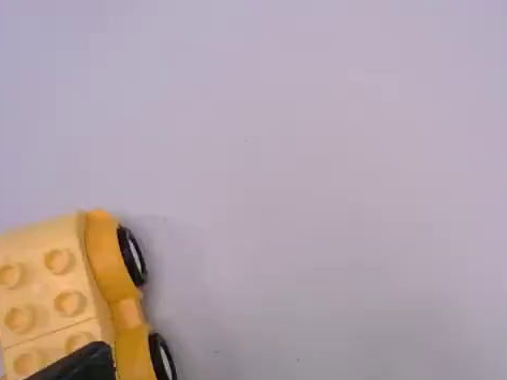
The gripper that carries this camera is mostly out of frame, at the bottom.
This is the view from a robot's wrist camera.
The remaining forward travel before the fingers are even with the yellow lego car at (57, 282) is 5.4 cm.
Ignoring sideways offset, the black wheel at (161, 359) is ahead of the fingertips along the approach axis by 5.0 cm.
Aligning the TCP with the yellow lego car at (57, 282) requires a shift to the left.
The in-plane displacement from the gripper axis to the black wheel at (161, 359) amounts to 6.0 cm left and 5.0 cm down.
